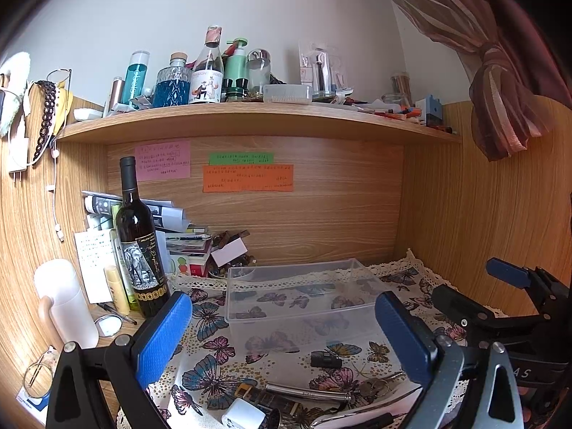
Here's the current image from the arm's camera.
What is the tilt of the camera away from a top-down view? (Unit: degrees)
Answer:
76°
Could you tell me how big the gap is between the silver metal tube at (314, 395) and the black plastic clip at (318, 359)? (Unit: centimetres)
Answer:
4.9 centimeters
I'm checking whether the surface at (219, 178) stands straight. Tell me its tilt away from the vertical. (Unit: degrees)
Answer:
1°
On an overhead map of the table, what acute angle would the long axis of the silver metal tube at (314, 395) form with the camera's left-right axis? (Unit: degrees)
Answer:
11°
